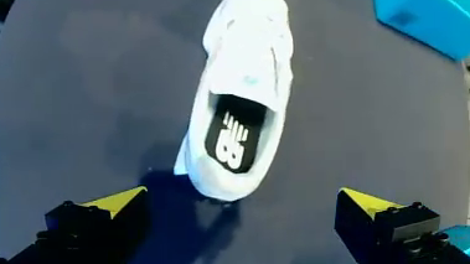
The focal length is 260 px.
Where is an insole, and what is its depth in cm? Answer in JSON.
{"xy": [236, 127], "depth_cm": 23.1}
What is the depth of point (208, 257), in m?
0.276
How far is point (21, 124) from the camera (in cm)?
25.3
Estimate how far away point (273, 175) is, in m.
0.323
